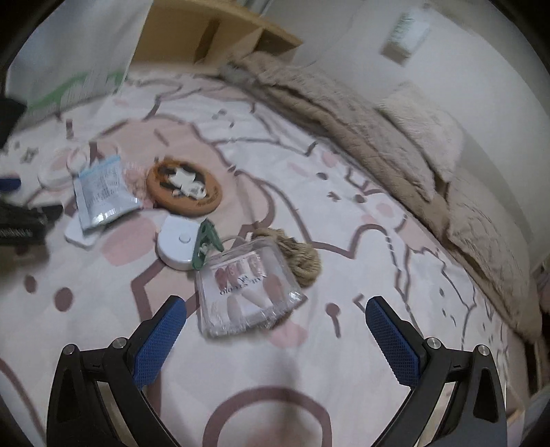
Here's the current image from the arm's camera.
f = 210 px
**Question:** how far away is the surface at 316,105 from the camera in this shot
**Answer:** 532 millimeters

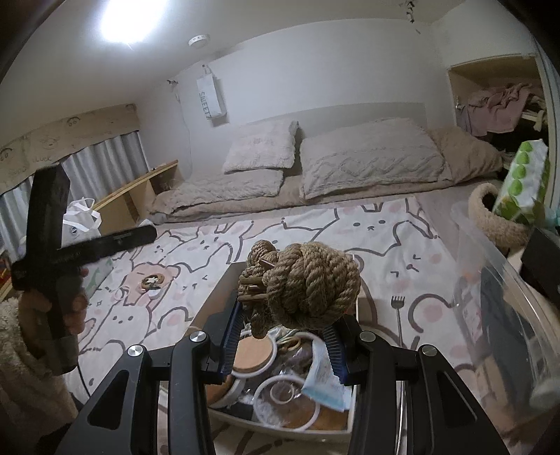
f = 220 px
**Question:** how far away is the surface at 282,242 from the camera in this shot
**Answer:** 692 millimeters

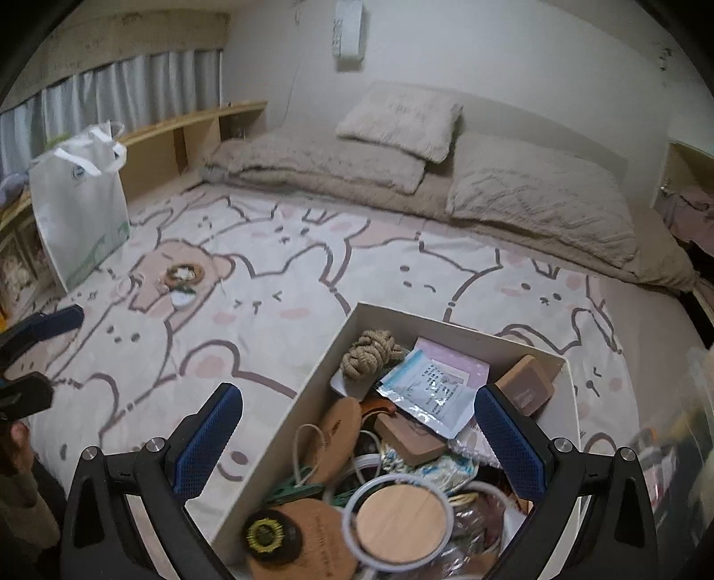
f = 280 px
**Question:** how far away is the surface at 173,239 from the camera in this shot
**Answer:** 609 millimeters

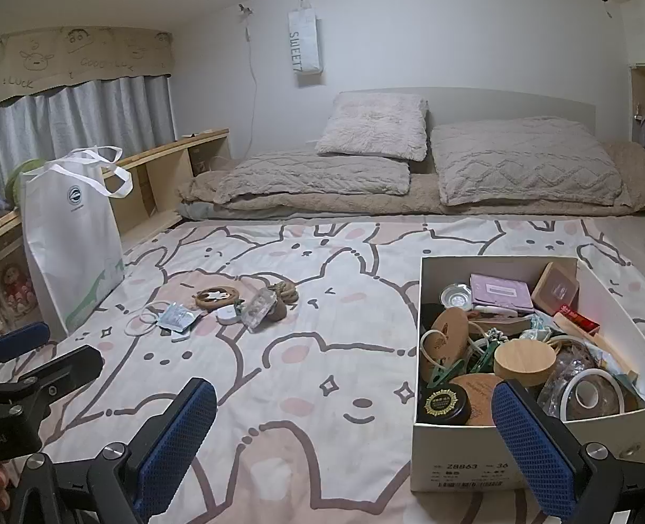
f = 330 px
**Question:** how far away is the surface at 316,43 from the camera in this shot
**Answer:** 1115 millimeters

